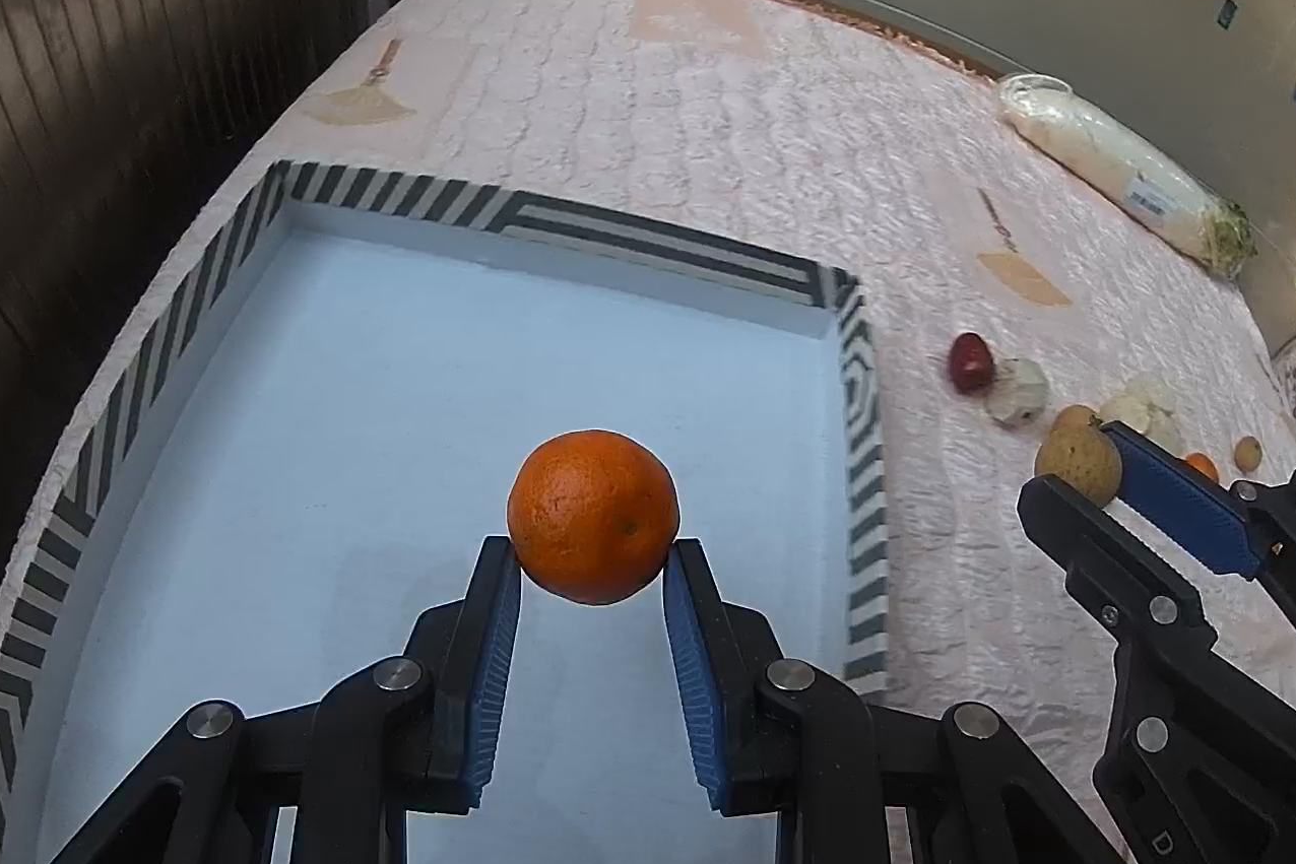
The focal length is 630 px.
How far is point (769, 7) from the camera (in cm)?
44.2
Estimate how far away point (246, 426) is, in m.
0.18
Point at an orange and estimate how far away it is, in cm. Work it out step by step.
Pixel: (593, 515)
Edges: (558, 594), (626, 436)
Apparent size = sqrt((626 - 558)**2 + (594 - 436)**2) = 172 px
True size ~ 3.2 cm
Depth = focal length * true size / apparent size = 630 * 3.2 / 172 = 11.7 cm
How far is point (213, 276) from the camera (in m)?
0.18
